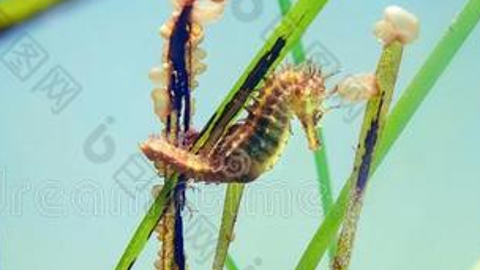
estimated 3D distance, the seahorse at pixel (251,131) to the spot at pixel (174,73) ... 2.9 centimeters
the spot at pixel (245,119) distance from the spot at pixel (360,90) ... 3.7 centimeters
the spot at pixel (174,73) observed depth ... 24.2 centimeters
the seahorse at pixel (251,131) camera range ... 24.0 centimeters
